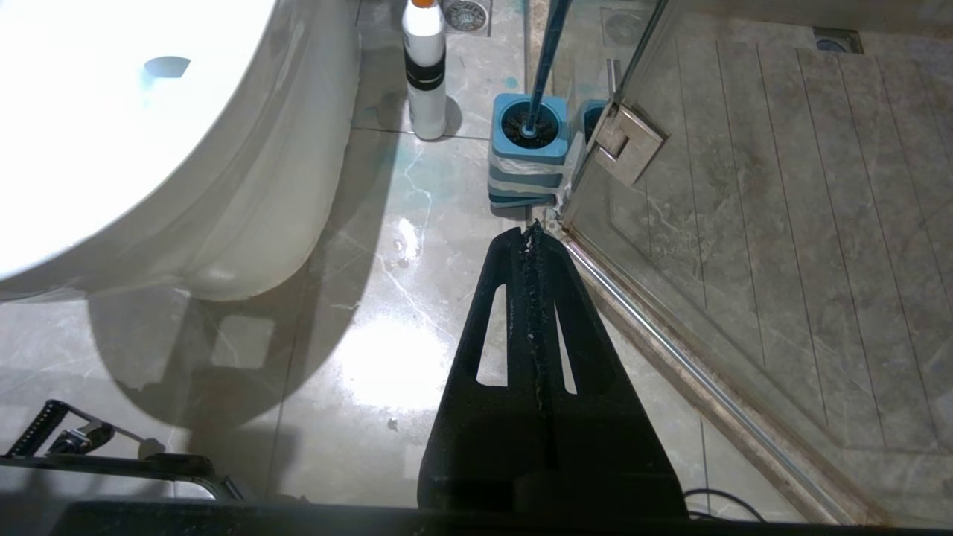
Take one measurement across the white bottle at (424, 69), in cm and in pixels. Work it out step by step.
Real size ≈ 5.4 cm
Edge pixels: (406, 70), (445, 69)
Apparent size = √((445 - 406)² + (70 - 69)²) = 39 px
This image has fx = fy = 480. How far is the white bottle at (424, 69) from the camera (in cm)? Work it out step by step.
Depth = focal length · real size / apparent size = 480 · 5.4 / 39 = 66.5 cm
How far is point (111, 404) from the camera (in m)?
0.661
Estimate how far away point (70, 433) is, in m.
0.500
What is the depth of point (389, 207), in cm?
77.3
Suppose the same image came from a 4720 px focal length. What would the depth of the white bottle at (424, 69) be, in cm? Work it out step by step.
Depth = focal length · real size / apparent size = 4720 · 5.4 / 39 = 653.5 cm
